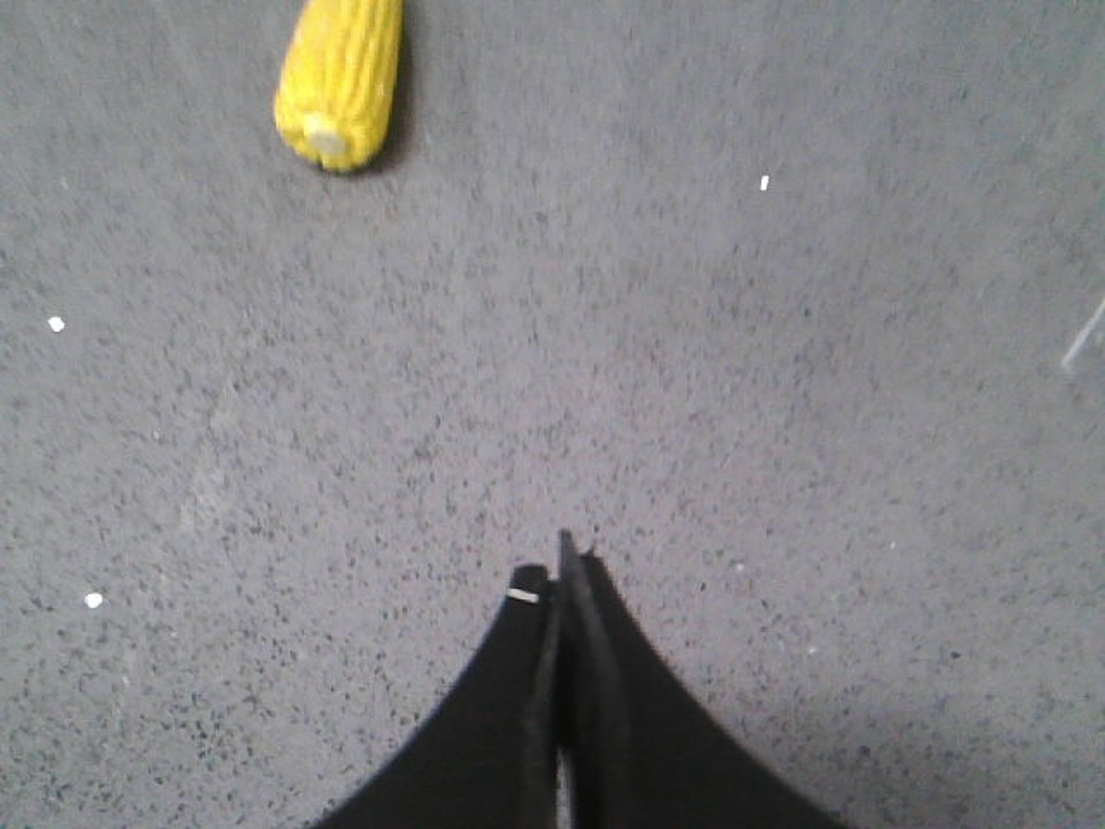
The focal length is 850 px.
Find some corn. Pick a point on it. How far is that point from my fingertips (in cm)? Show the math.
Where the fingertips would meet: at (569, 627), depth: about 11.7 cm
Corn: at (332, 104), depth: about 38.4 cm
Ahead = object depth - fingertip depth = 38.4 - 11.7 = 26.7 cm
Right of the fingertips: about -9.9 cm
Down from the fingertips: about -16.2 cm
Total distance = sqrt(ahead^2 + right^2 + down^2) = sqrt(26.7^2 + (-9.9)^2 + (-16.2)^2) = 32.8 cm
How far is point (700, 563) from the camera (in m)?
0.294
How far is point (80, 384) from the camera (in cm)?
34.3
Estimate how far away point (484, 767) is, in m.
0.069
